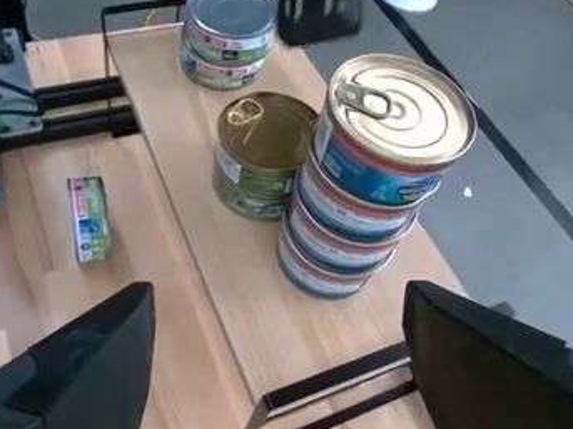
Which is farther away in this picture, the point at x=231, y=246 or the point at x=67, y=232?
the point at x=67, y=232

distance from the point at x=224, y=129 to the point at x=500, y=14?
about 2710 mm

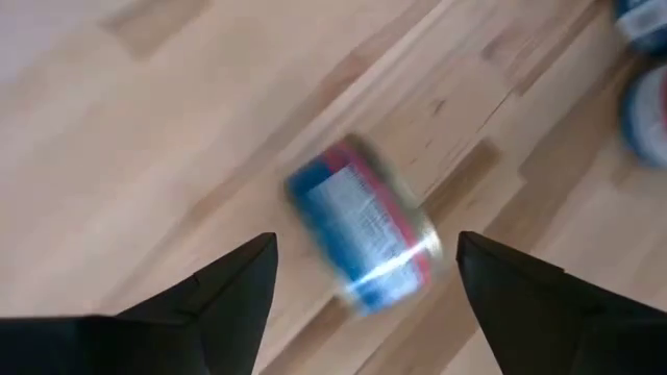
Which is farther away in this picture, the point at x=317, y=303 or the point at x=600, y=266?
the point at x=600, y=266

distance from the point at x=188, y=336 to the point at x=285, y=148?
about 163 mm

